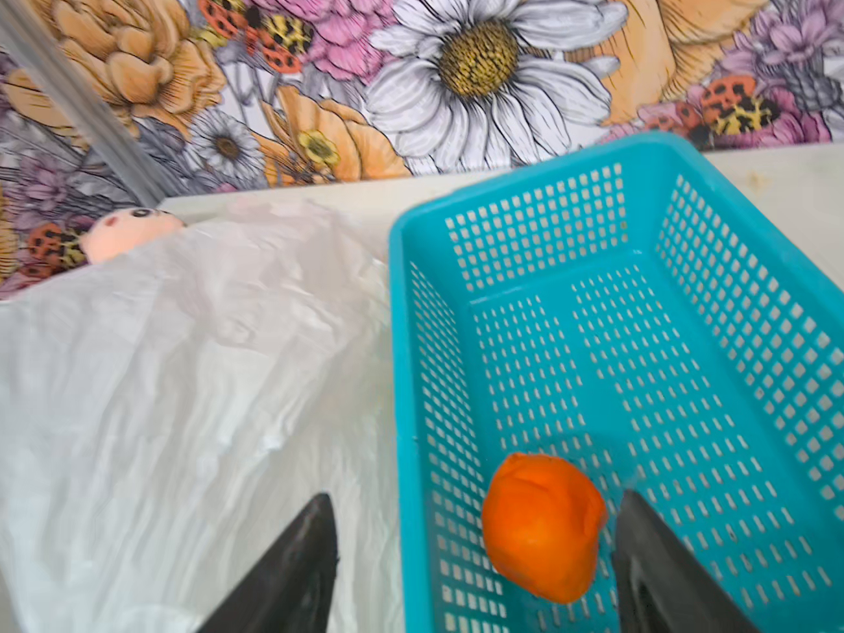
Could a parallel gripper set to 4 cm close around the orange fruit? Answer yes or no. Answer: No
Say the depth of the teal basket. Give it in centimeters. Round it. Answer: I'd say 38 cm.
How far from the teal basket at 623,331 is the orange fruit at 545,512, in centimeters? Round it. Answer: Looks like 18 cm.
So how far away from us is the orange fruit in this picture, in centimeters? Round it. Answer: Around 24 cm.
